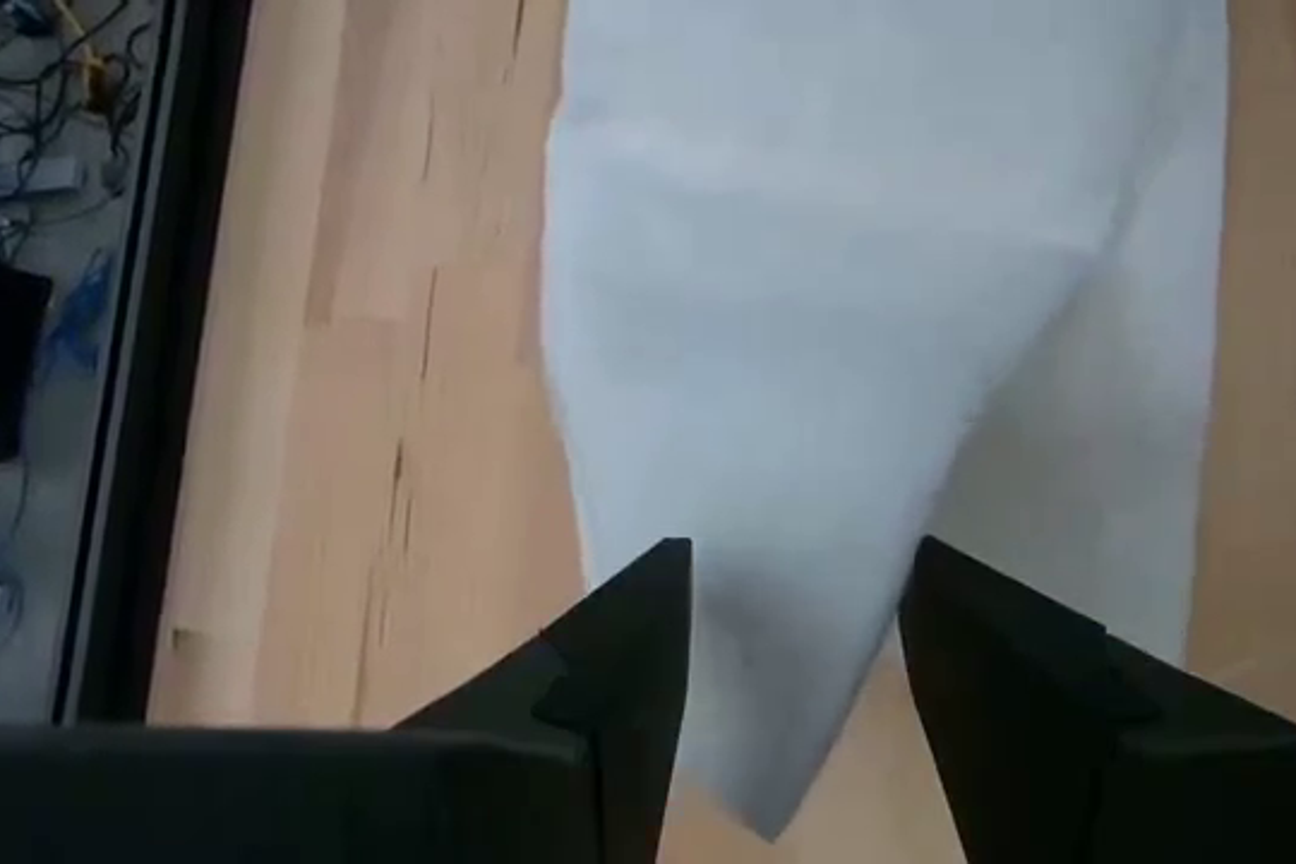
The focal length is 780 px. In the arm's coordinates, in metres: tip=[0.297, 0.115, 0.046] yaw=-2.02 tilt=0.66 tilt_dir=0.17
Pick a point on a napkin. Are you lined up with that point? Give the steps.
Napkin: pixel (889, 313)
Going straight down, the gripper lands at: (889, 576)
Offset right in the image ≈ 0.005 m
Offset up in the image ≈ 0.051 m
Image right, in the arm's axes = (cos(yaw), sin(yaw)) = (cos(-2.02), sin(-2.02)) = (-0.434, -0.901)
Image up, in the arm's axes = (-sin(yaw), cos(yaw)) = (0.901, -0.434)
Move = offset right × image right + offset up × image up = 0.005 × (-0.434, -0.901) + 0.051 × (0.901, -0.434) = (0.044, -0.027) m
Target = tip + move = (0.297, 0.115) + (0.044, -0.027) = (0.341, 0.088) m
Length of the move = √(0.044² + (-0.027)²) = 0.052 m
Lined up (within 0.02 m)? 0.052 ≥ 0.02, so no
